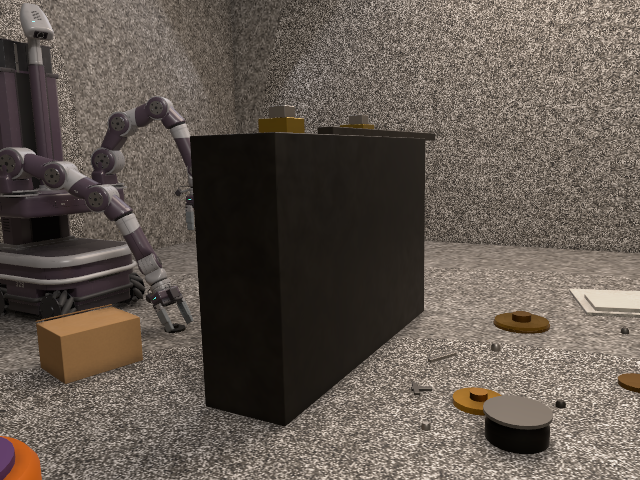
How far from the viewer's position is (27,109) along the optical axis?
80.26 inches

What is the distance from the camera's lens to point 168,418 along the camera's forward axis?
122.0cm

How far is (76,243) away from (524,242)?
2.44 meters

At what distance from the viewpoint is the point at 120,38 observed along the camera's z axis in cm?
313.6

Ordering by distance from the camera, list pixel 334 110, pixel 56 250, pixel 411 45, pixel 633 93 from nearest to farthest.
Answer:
pixel 56 250, pixel 633 93, pixel 411 45, pixel 334 110

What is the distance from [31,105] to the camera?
205.1cm

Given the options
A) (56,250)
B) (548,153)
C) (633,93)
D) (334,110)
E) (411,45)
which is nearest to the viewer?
(56,250)

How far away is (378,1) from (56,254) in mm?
2542

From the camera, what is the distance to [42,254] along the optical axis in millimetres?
1930

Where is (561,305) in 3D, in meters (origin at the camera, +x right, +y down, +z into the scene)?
(0.895, 0.243, 2.024)

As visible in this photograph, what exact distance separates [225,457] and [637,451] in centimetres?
79.0

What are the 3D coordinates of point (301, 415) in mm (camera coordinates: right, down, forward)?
(-41, 392, 1220)

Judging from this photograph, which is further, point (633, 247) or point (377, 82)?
point (377, 82)

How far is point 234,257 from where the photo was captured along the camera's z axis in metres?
1.17

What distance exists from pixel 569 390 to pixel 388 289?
1.854ft

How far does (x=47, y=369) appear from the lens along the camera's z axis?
1495mm

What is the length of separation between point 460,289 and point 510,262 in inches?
25.93

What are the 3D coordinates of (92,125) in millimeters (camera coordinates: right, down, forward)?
(-1250, -629, 3002)

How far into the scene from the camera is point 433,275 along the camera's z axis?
100.74 inches

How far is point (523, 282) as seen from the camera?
2.38 meters

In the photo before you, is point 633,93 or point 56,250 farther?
point 633,93

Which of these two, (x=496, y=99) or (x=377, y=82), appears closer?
(x=496, y=99)

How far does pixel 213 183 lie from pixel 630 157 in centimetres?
260.3
